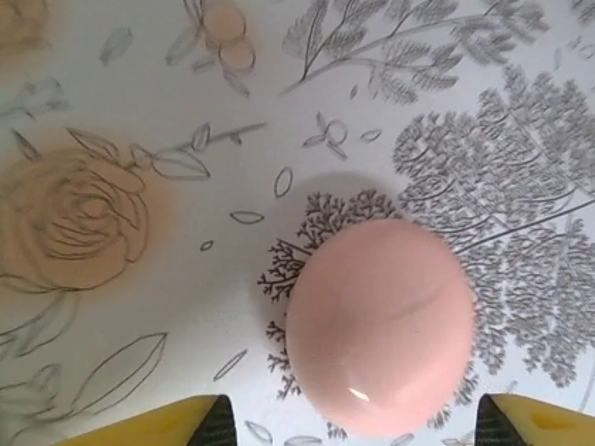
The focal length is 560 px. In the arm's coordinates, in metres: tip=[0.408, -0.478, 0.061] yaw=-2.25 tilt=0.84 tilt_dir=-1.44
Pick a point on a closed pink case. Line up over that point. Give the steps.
Closed pink case: pixel (382, 328)
Spot straight below the gripper: (257, 389)
Gap right in the image ≈ 0.019 m
Gap up in the image ≈ 0.014 m
Image right, in the arm's axes = (cos(yaw), sin(yaw)) = (cos(-2.25), sin(-2.25)) = (-0.628, -0.778)
Image up, in the arm's axes = (-sin(yaw), cos(yaw)) = (0.778, -0.628)
Move = gap right × image right + gap up × image up = 0.019 × (-0.628, -0.778) + 0.014 × (0.778, -0.628) = (-0.001, -0.024) m
Goal = tip + move = (0.408, -0.478) + (-0.001, -0.024) = (0.407, -0.502) m
Length of the move = √((-0.001)² + (-0.024)²) = 0.024 m
Already lined up (within 0.02 m)? 0.024 ≥ 0.02, so no
